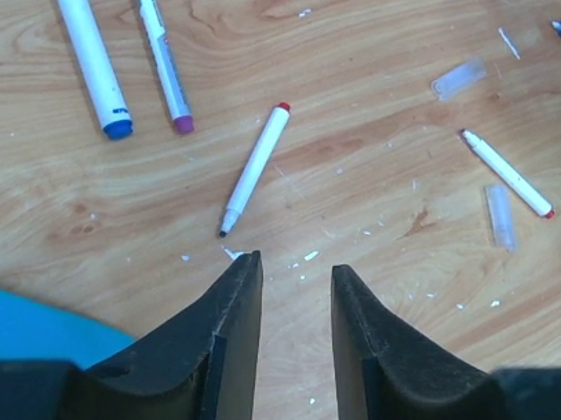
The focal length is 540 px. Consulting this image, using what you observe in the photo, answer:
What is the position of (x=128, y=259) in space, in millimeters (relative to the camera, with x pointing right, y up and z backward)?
(-77, -25, -276)

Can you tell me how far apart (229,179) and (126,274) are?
0.075 meters

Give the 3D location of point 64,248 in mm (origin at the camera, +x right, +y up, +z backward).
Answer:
(-107, -19, -268)

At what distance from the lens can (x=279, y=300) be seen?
295 millimetres

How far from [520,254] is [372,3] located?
0.628 feet

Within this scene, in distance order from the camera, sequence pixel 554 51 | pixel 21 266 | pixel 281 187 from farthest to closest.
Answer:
pixel 554 51 > pixel 281 187 > pixel 21 266

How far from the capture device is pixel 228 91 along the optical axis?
309mm

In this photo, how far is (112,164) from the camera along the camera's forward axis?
0.283 m

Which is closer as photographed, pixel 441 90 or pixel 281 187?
pixel 281 187

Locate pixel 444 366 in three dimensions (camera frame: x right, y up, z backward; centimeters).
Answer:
(2.3, -2.2, -7.6)

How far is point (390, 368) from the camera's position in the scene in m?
0.076

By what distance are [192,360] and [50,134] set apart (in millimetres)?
230

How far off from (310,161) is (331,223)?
38 millimetres

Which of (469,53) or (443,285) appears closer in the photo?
(443,285)

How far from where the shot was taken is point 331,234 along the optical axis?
0.311 m

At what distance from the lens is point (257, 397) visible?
0.281 meters

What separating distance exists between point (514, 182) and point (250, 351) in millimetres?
279

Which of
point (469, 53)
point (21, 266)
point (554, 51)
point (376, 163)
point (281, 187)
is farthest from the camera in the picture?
point (554, 51)

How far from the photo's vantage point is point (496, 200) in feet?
1.138

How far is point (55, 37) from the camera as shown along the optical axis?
0.287 metres

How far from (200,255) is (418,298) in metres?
0.132

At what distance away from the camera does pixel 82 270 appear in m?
0.269

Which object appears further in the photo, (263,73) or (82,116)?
(263,73)
